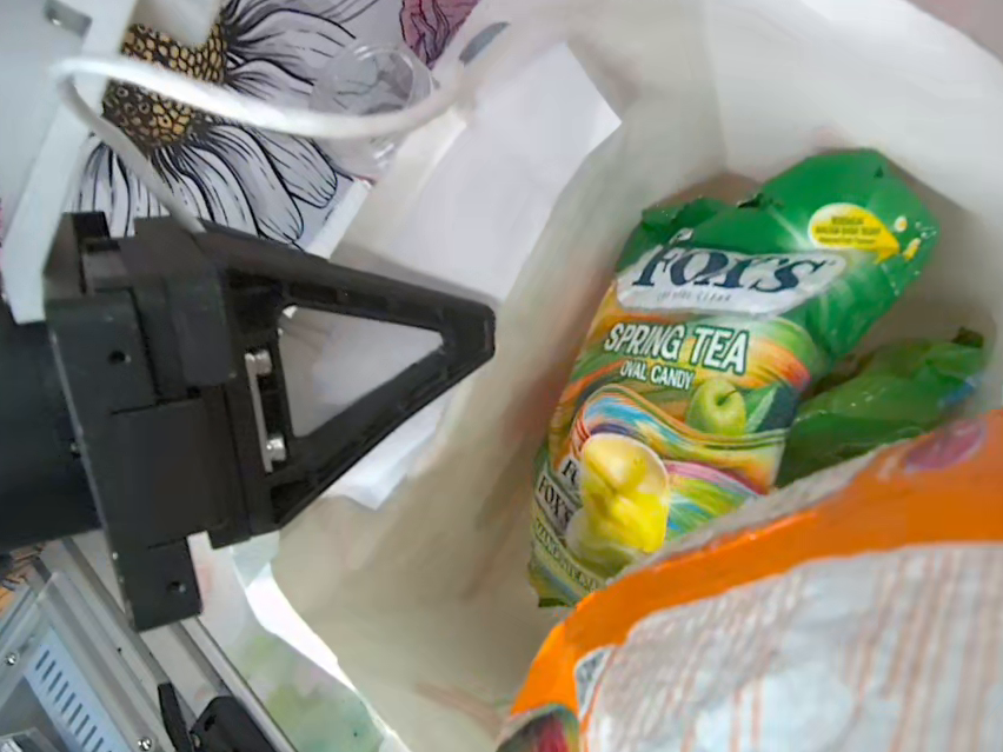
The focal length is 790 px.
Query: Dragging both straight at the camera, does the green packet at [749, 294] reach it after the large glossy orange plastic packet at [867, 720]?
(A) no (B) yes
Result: (B) yes
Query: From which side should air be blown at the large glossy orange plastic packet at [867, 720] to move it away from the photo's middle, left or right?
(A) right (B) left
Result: (B) left
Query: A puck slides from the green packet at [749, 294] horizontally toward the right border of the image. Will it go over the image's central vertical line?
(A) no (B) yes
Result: (A) no
